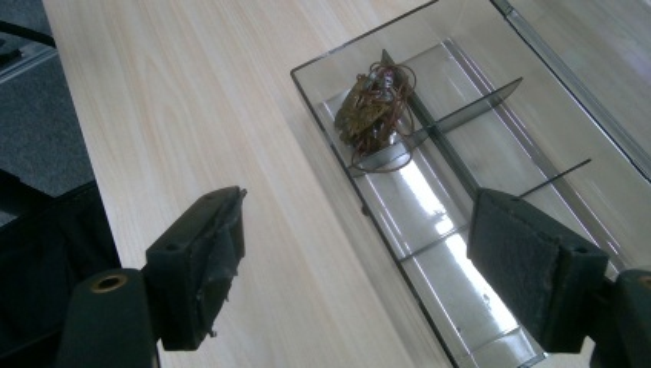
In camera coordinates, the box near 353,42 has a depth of 19.2 centimeters.
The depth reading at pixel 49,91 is 104.4 centimeters.
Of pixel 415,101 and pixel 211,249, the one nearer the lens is pixel 211,249.
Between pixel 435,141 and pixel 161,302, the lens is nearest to pixel 161,302.
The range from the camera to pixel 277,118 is 23.0 centimeters.
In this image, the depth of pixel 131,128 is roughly 24.2 centimeters.
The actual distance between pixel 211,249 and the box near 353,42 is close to 15.8 centimeters.
